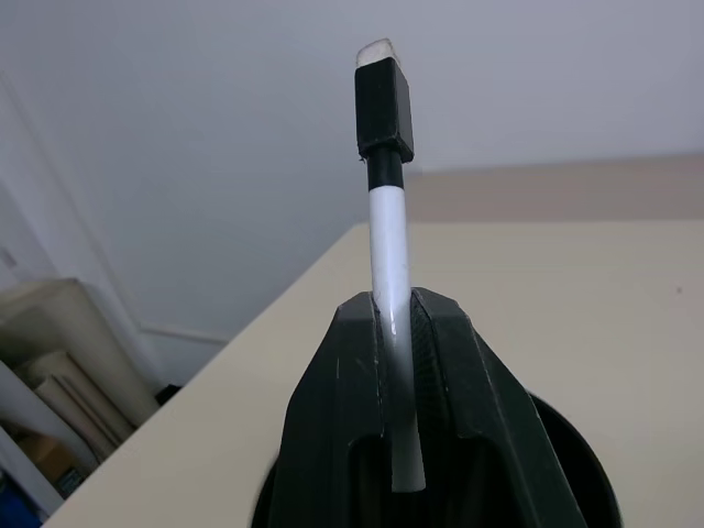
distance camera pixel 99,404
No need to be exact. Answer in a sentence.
Seen from the camera, pixel 99,404 lies at a depth of 109 centimeters.
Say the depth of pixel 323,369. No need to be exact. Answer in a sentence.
Pixel 323,369 lies at roughly 7 centimeters from the camera.
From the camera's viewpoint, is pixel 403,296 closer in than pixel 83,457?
Yes
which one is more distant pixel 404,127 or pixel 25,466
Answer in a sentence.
Of pixel 404,127 and pixel 25,466, the one with the larger depth is pixel 25,466.
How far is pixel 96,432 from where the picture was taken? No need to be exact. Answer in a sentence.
The depth of pixel 96,432 is 107 centimeters.
